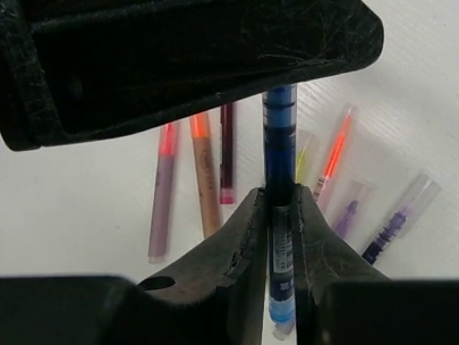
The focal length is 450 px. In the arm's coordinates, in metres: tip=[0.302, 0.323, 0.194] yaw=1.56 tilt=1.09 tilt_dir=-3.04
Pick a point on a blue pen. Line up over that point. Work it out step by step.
Blue pen: at (422, 192)
Going straight down, the gripper lands at: (281, 197)
Error right in the image ≈ 0.054 m
Error up in the image ≈ 0.013 m
Image right, in the arm's axes = (cos(yaw), sin(yaw)) = (cos(1.56), sin(1.56)) = (0.011, 1.000)
Image up, in the arm's axes = (-sin(yaw), cos(yaw)) = (-1.000, 0.011)
Move = error right × image right + error up × image up = 0.054 × (0.011, 1.000) + 0.013 × (-1.000, 0.011) = (-0.012, 0.054) m
Target = tip + move = (0.302, 0.323) + (-0.012, 0.054) = (0.290, 0.377) m
Distance to move = √((-0.012)² + 0.054²) = 0.055 m
Lined up before the move (within 0.02 m)? 0.055 ≥ 0.02, so no
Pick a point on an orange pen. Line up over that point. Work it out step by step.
Orange pen: at (325, 182)
Going straight down, the gripper lands at: (281, 197)
Error right in the image ≈ -0.009 m (measured in the arm's xy plane; from this camera angle, the point appears right of the landing spot)
Error up in the image ≈ 0.021 m
Image right, in the arm's axes = (cos(yaw), sin(yaw)) = (cos(1.56), sin(1.56)) = (0.011, 1.000)
Image up, in the arm's axes = (-sin(yaw), cos(yaw)) = (-1.000, 0.011)
Move = error right × image right + error up × image up = -0.009 × (0.011, 1.000) + 0.021 × (-1.000, 0.011) = (-0.021, -0.009) m
Target = tip + move = (0.302, 0.323) + (-0.021, -0.009) = (0.281, 0.314) m
Distance to move = √((-0.021)² + (-0.009)²) = 0.023 m
Lined up before the move (within 0.02 m)? 0.023 ≥ 0.02, so no
